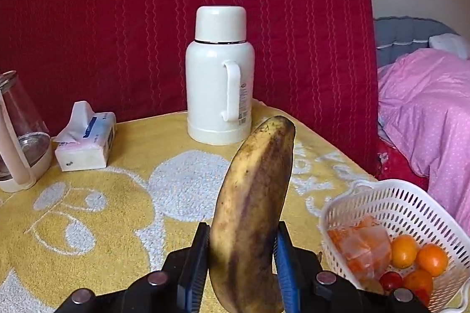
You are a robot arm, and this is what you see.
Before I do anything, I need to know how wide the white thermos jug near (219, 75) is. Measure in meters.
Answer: Around 0.119 meters
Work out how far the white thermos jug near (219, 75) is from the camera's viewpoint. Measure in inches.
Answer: Around 15.5 inches
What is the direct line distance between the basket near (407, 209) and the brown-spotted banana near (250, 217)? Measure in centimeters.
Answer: Around 27.3 centimeters
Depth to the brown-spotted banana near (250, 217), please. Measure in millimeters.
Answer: Around 103 millimeters
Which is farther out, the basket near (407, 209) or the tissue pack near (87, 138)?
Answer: The tissue pack
